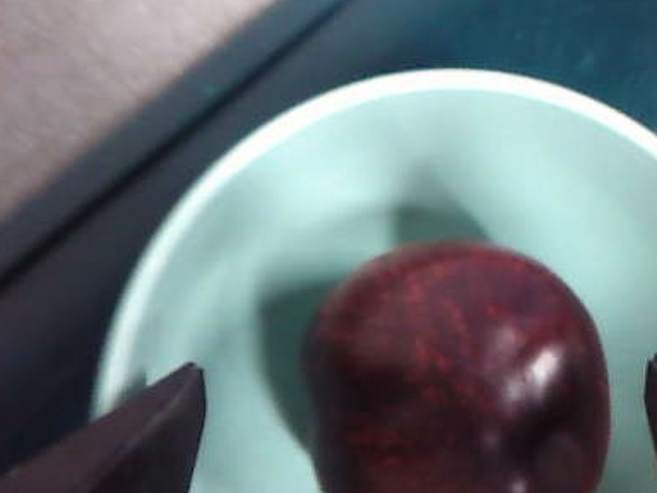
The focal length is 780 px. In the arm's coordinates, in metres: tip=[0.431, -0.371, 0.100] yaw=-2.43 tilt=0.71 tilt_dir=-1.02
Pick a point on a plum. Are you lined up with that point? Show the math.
Plum: pixel (461, 404)
Where the gripper would land if lowered vertically: (434, 381)
Gap right in the picture ≈ 0.004 m
Gap up in the picture ≈ -0.003 m
Picture right, in the arm's axes = (cos(yaw), sin(yaw)) = (cos(-2.43), sin(-2.43)) = (-0.757, -0.653)
Picture up, in the arm's axes = (-sin(yaw), cos(yaw)) = (0.653, -0.757)
Move = gap right × picture right + gap up × picture up = 0.004 × (-0.757, -0.653) + (-0.003) × (0.653, -0.757) = (-0.005, 0.000) m
Target = tip + move = (0.431, -0.371) + (-0.005, 0.000) = (0.426, -0.371) m
Distance to move = √((-0.005)² + 0.000²) = 0.005 m
Lined up (within 0.02 m)? 0.005 < 0.02, so yes
